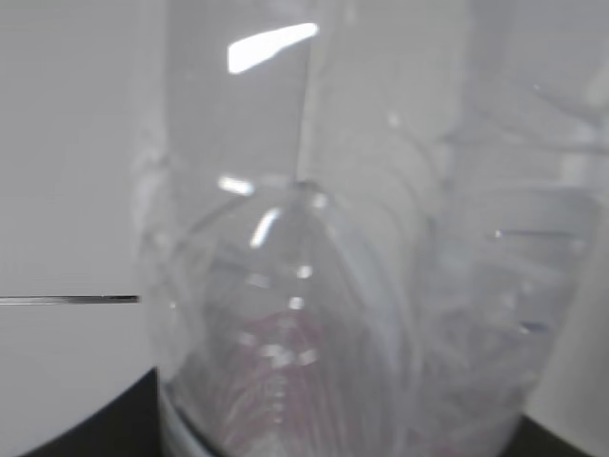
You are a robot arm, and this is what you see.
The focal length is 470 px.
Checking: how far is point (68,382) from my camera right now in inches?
Its depth is about 15 inches.

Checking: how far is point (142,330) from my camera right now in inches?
Its depth is about 16 inches.

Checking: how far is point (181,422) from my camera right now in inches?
Its depth is about 3 inches.

